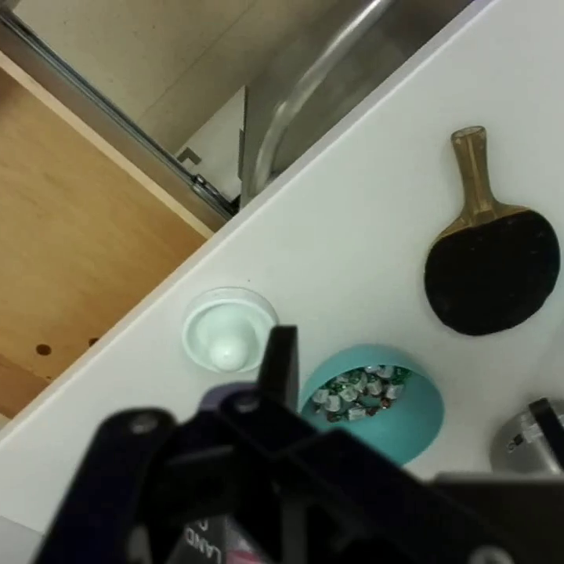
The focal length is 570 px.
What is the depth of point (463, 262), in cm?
62.7
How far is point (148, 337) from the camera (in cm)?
63.5
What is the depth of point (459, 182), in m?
0.591
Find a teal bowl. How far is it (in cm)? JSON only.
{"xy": [399, 432], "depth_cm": 71.8}
